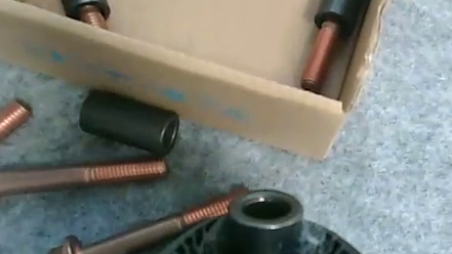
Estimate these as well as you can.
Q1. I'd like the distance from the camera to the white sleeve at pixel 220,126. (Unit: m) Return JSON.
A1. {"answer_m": null}

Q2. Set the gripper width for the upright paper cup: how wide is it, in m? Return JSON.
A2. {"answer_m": null}

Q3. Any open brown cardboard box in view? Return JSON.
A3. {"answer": true}

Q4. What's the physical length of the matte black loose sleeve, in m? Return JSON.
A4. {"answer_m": 0.038}

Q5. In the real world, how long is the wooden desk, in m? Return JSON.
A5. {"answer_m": null}

